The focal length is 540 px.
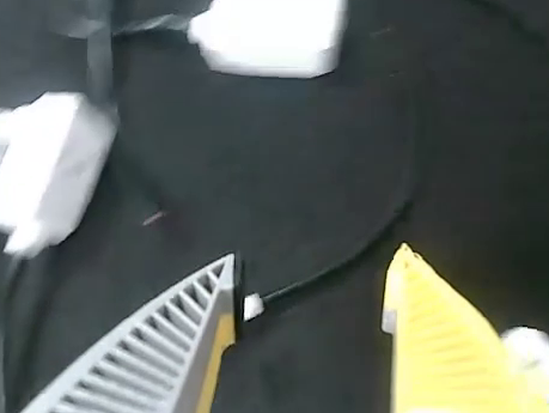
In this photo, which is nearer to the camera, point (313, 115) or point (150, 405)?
point (150, 405)

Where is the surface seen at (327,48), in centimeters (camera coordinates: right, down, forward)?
(2.1, -6.4, 21.8)

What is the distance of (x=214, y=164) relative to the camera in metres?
0.222

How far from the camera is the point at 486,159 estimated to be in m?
0.208

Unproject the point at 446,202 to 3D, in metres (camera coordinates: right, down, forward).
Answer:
(0.064, -0.001, 0.205)

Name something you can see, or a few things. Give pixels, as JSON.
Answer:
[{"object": "black cord", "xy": [409, 184]}]

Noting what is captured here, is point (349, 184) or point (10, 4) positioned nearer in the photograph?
point (349, 184)

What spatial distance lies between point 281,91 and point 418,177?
2.63 inches

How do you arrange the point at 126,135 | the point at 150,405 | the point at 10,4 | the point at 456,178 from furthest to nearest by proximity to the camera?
the point at 10,4 > the point at 126,135 > the point at 456,178 > the point at 150,405

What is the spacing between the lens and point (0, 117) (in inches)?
8.49

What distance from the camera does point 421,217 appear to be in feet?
0.671

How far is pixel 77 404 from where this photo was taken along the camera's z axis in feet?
0.271

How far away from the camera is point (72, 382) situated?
85 millimetres

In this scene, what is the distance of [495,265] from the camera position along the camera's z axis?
0.642ft

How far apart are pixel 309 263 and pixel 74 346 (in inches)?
3.66

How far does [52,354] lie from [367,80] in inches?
6.46

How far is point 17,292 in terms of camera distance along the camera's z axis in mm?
217

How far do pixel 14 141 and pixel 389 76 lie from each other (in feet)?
0.495
